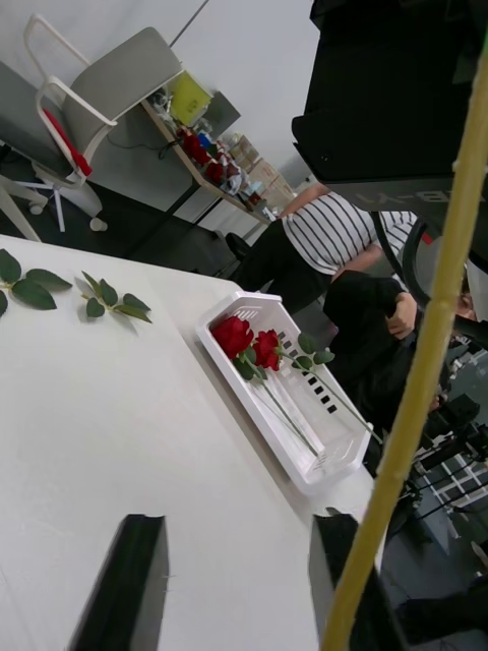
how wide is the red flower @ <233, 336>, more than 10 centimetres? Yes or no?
no
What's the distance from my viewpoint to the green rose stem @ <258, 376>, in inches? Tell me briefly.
The distance between the lens and the green rose stem @ <258, 376> is 30.2 inches.
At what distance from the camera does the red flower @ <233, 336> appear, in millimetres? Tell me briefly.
From where the picture was taken, the red flower @ <233, 336> is about 722 millimetres away.
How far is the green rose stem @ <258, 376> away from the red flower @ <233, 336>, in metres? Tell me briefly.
Going straight from the green rose stem @ <258, 376> to the red flower @ <233, 336> covers 0.103 metres.
